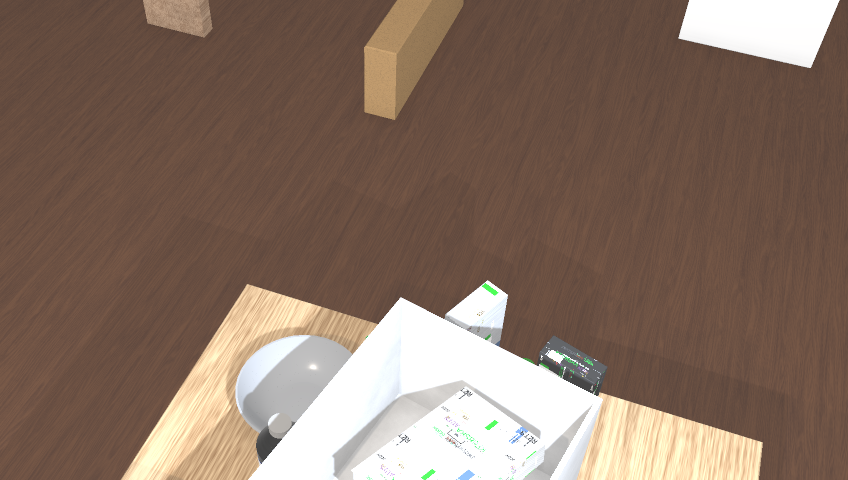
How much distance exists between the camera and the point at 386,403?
1363 millimetres

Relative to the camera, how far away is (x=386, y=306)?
2.494m

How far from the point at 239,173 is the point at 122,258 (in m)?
0.458

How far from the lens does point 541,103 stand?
3136mm

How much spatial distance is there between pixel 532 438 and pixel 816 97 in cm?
253.3

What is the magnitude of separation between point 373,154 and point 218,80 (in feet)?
2.142

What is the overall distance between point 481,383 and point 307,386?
0.293 m

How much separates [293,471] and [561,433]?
35.9 centimetres

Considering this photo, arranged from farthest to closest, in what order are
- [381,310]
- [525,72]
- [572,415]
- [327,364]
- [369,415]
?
[525,72], [381,310], [327,364], [369,415], [572,415]

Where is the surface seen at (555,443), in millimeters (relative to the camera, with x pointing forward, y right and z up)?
(1252, 180, -278)

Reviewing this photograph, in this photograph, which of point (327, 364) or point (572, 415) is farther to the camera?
point (327, 364)

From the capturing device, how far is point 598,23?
11.443 ft

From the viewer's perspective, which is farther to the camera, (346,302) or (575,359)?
(346,302)

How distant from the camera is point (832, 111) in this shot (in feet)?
10.410

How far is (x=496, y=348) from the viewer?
1.193 meters

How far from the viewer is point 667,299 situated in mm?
2554

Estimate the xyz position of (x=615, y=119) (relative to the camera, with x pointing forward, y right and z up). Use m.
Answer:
(3.093, 0.647, 0.407)

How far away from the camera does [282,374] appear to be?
1402mm

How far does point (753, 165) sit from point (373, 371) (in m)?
2.093

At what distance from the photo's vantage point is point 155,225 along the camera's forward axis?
2.666m

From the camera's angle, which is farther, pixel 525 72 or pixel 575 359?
pixel 525 72

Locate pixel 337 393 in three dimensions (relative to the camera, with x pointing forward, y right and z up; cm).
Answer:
(116.5, -11.0, -19.5)

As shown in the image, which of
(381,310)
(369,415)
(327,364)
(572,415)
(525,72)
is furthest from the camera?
(525,72)
